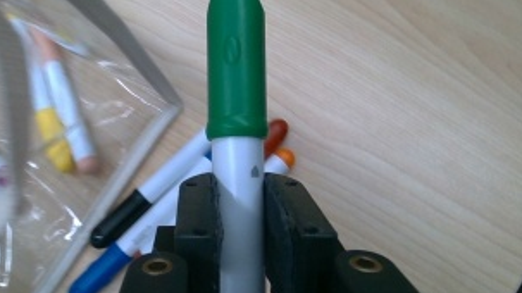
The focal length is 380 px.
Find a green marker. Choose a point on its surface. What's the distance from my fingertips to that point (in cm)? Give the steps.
Where the fingertips would meet: pixel (235, 199), depth: about 11.2 cm
Green marker: pixel (235, 16), depth: about 10.0 cm
Forward = object depth - fingertip depth = 10.0 - 11.2 = -1.2 cm
Right of the fingertips: about -0.1 cm
Down from the fingertips: about -5.0 cm
Total distance = sqrt(forward^2 + right^2 + down^2) = sqrt((-1.2)^2 + (-0.1)^2 + (-5.0)^2) = 5.1 cm
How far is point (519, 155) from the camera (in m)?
0.24
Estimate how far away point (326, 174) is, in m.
0.25
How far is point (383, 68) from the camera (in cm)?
26.3
